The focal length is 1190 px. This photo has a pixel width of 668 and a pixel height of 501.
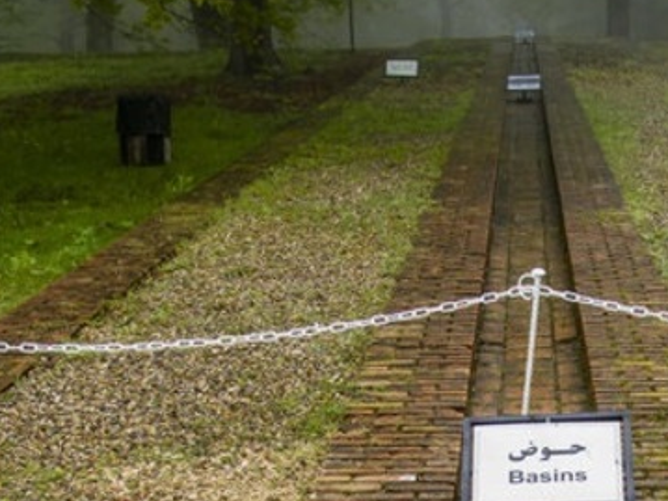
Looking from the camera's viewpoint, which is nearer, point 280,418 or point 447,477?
point 447,477

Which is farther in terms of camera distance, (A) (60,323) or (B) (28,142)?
(B) (28,142)

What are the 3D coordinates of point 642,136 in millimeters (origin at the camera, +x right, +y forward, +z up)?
(3750, 14067, 1384)

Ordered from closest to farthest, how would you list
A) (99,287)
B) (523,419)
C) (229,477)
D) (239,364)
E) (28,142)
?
(523,419)
(229,477)
(239,364)
(99,287)
(28,142)

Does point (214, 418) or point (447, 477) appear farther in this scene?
point (214, 418)

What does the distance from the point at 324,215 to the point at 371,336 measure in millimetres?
3540

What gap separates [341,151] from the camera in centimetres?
1384

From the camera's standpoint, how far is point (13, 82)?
891 inches

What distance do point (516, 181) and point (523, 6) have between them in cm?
4269

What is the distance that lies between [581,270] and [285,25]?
6.74m

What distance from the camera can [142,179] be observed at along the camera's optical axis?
43.7 feet

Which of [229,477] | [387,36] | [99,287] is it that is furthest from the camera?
[387,36]

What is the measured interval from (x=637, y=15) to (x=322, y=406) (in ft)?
151

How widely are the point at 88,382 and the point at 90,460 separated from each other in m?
1.12

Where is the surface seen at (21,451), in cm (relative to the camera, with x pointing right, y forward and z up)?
(-138, 563, -91)

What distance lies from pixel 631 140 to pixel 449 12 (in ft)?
155

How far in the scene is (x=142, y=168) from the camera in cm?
1397

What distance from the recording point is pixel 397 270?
8.42m

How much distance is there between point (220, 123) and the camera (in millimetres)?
17044

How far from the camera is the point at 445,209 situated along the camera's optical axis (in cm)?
1010

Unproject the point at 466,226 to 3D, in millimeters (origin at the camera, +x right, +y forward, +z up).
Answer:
(1065, 9400, 192)

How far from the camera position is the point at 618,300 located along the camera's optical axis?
287 inches

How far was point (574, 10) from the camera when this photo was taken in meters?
52.3
